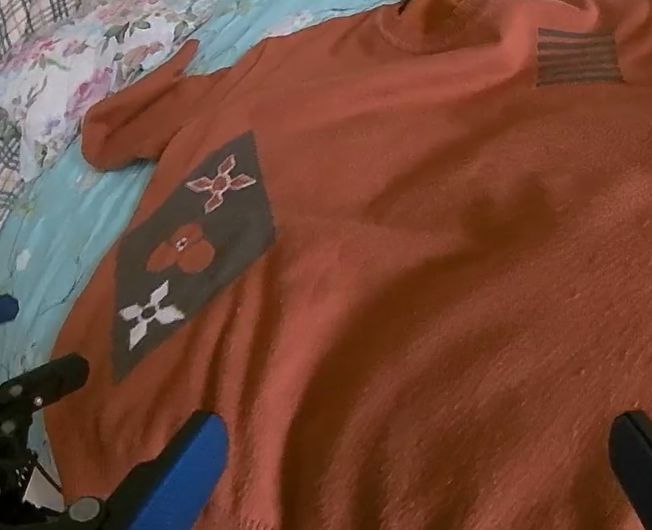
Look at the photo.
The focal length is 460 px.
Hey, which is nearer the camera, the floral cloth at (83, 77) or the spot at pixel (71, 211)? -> the spot at pixel (71, 211)
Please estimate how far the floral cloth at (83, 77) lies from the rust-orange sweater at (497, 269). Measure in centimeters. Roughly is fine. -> 74 centimetres
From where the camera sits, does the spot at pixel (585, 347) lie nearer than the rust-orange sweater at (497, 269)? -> yes
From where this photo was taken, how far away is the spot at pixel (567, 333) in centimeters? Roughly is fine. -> 17 centimetres
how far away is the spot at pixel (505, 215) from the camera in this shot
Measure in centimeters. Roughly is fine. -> 24 centimetres
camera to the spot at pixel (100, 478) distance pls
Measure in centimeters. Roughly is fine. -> 26 centimetres
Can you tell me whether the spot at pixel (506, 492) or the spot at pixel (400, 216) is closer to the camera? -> the spot at pixel (506, 492)
